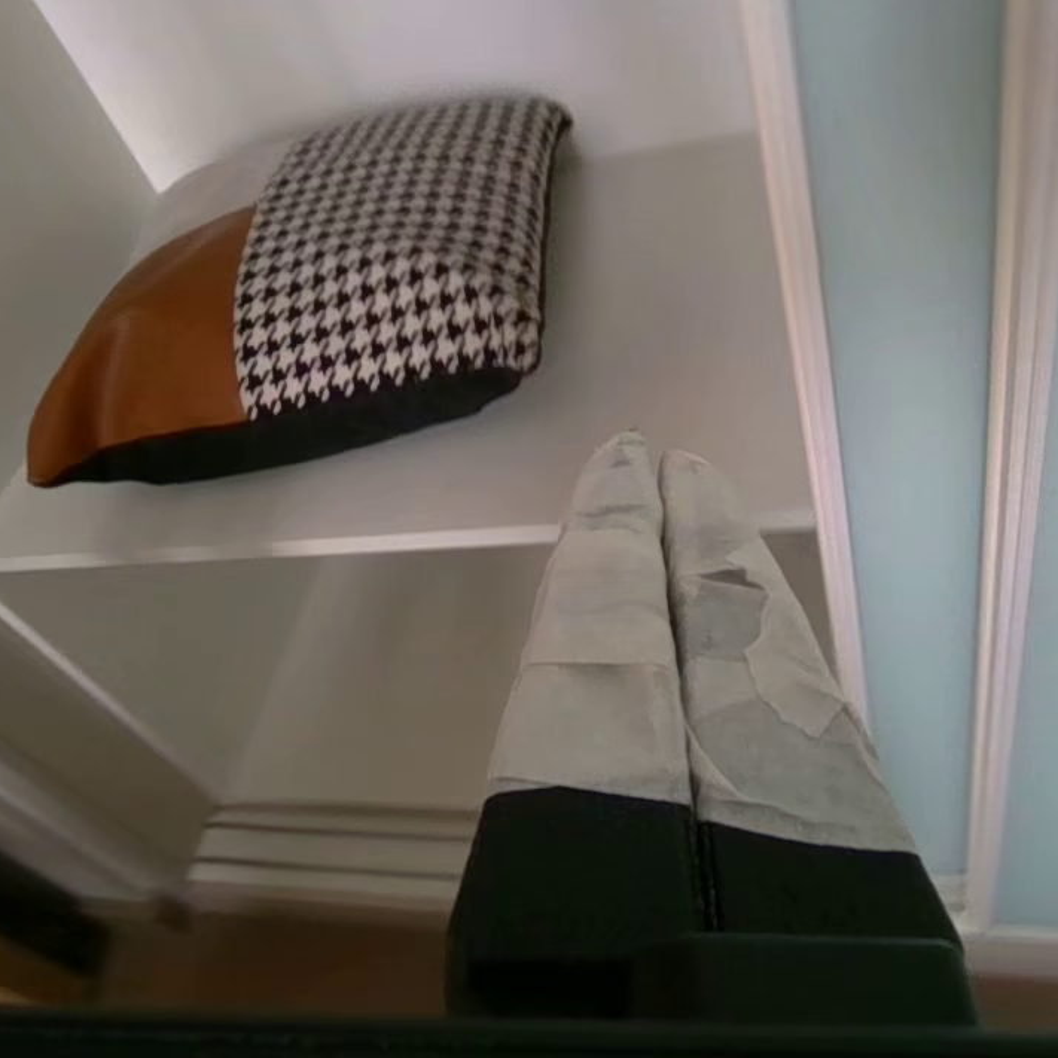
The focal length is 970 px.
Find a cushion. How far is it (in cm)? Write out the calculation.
Pixel: (362, 281)
Opposite edges: (69, 357), (546, 234)
Size in pixels = √((546 - 69)² + (357 - 234)²) = 493 px
Physical size ≈ 36.1 cm
Distance = focal length · physical size / size in pixels = 970 · 36.1 / 493 = 71.0 cm
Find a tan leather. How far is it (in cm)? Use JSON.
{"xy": [145, 383], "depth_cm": 69.4}
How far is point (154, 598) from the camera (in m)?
1.001
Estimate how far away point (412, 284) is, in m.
0.649
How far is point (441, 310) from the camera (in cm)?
64.1
